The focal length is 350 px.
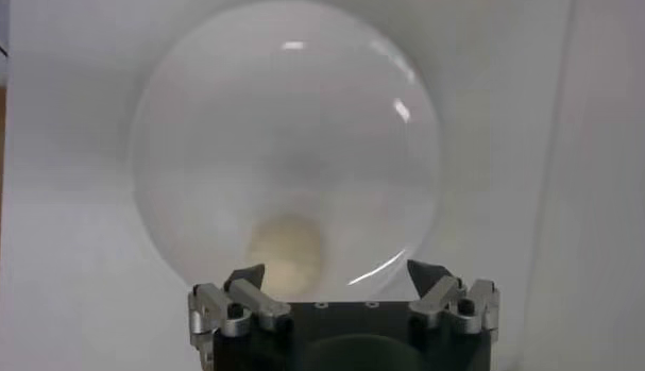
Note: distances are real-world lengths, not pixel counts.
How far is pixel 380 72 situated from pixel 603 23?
0.975 ft

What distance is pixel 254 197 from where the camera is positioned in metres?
0.36

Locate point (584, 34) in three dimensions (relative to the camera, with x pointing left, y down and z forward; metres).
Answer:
(-0.334, -0.192, 0.442)

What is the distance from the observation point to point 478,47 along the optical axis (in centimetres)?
41.8

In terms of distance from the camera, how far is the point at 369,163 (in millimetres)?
390

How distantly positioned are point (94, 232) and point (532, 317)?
0.54m

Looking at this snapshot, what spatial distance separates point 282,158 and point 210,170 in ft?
0.24

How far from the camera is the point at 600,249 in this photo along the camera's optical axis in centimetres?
40.4

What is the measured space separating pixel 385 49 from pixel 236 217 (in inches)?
9.28

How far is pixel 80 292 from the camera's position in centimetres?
33.4

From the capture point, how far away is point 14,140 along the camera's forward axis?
1.021 feet

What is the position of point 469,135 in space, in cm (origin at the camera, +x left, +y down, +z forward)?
(-17.9, -6.1, 42.6)

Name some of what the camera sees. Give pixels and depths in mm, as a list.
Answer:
- plate [289,125]: 365 mm

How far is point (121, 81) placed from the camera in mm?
327

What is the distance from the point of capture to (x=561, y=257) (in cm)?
44.9

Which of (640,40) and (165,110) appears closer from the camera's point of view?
(165,110)

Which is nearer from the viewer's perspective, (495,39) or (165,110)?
(165,110)
